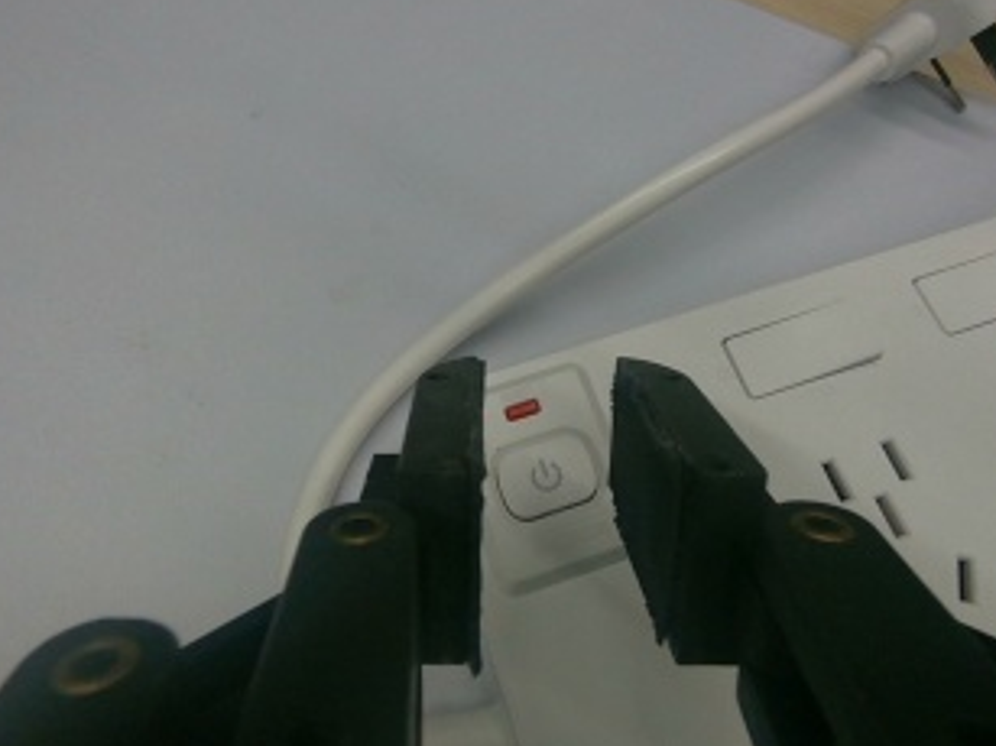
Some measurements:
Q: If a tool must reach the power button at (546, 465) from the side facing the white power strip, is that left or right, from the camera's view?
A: Right.
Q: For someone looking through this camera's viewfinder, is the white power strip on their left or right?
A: Right.
